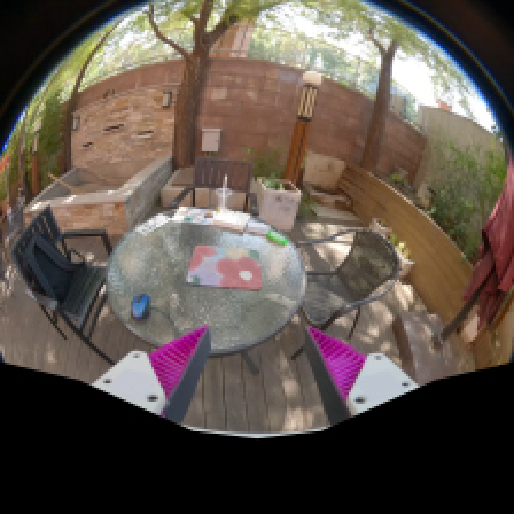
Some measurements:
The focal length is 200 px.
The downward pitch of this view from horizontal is 40°.
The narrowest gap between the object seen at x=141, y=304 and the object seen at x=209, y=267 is 15.1 cm.
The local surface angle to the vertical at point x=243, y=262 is 89°.
